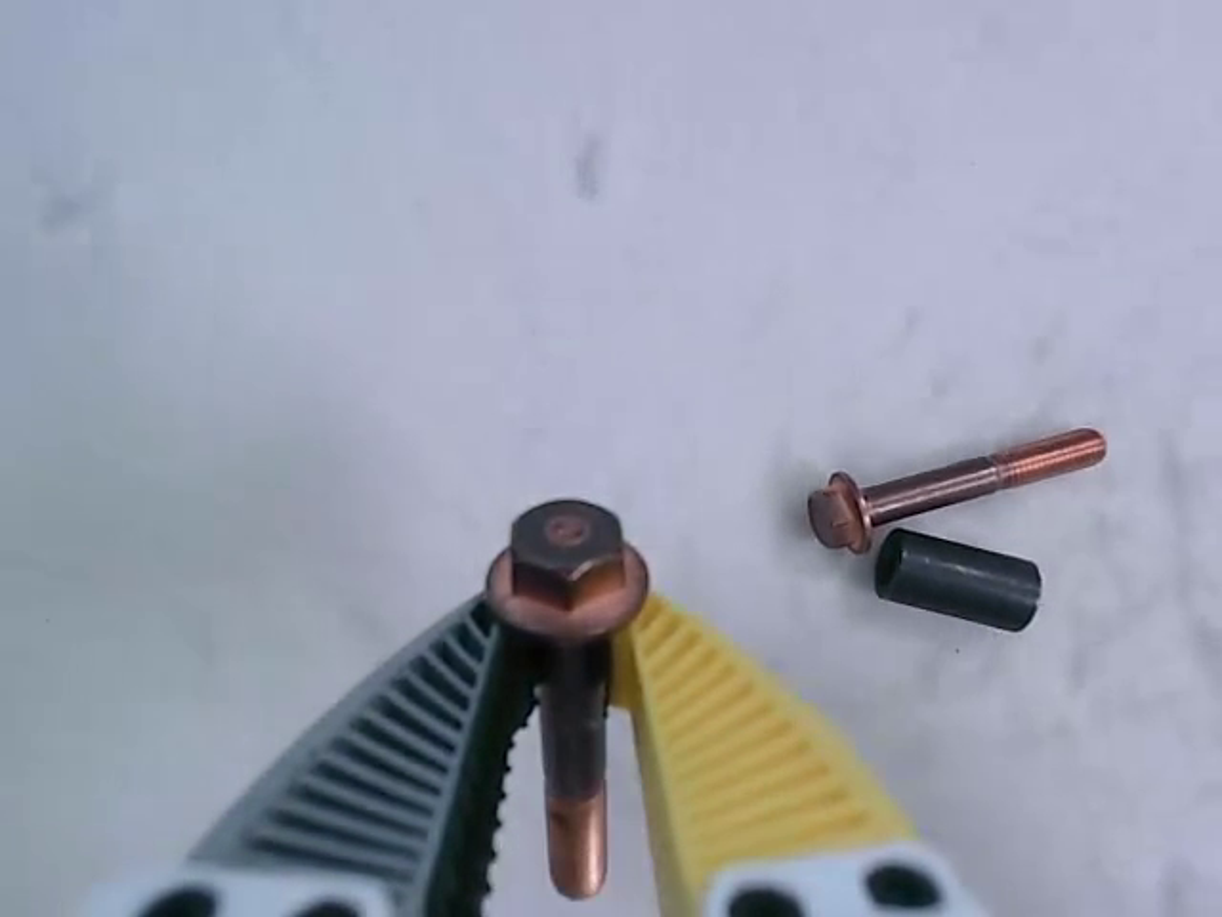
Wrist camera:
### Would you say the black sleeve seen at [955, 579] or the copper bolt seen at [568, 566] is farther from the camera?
The black sleeve.

